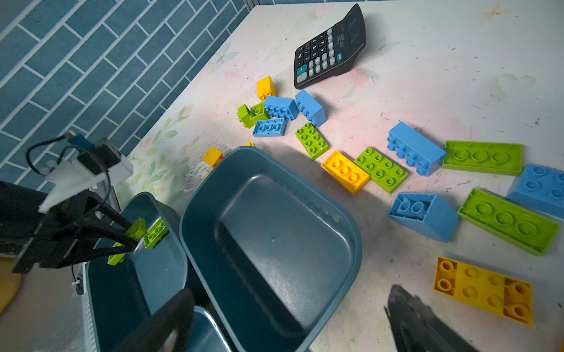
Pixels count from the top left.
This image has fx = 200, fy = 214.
Q1. Please report the distance between the fingertips and the green brick @ [480, 206]. Round it. Say it as you would aloud.
A1. nine inches

Q2. Does the end effector have to travel left to line up with the yellow brick @ [351, 176]? True or false?
A2. false

Q3. Are the gripper fingertips closer than 10 inches to the light blue lego @ [421, 211]? True or false?
A3. true

